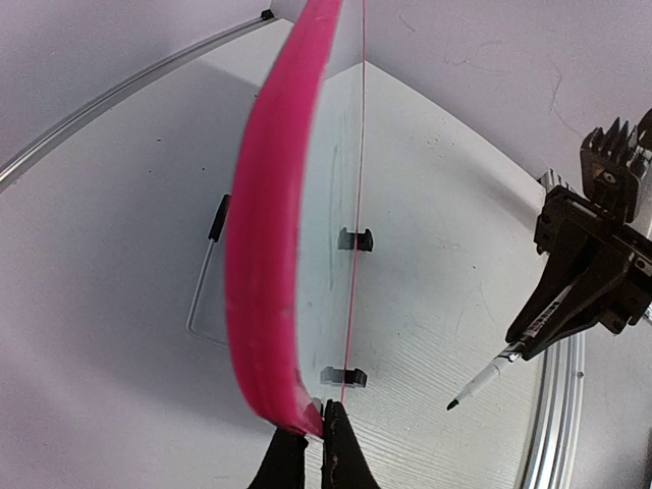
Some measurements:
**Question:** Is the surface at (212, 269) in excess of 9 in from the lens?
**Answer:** Yes

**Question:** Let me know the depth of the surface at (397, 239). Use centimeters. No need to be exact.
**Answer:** 43 cm

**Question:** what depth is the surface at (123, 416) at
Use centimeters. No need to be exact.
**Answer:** 23 cm

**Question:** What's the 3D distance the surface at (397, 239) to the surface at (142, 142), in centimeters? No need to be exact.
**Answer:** 34 cm

